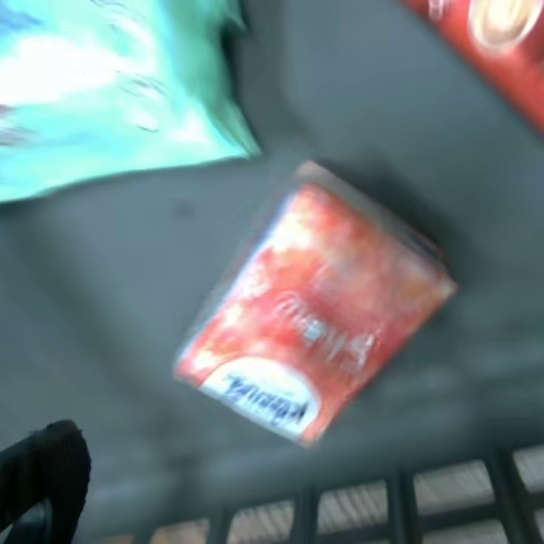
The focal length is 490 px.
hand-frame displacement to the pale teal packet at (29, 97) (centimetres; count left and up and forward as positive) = [7.7, 5.8, 5.7]
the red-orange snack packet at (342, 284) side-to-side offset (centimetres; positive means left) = -0.1
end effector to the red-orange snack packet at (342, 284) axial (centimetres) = 5.0
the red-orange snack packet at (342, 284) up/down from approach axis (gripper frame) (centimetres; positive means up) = 0.9
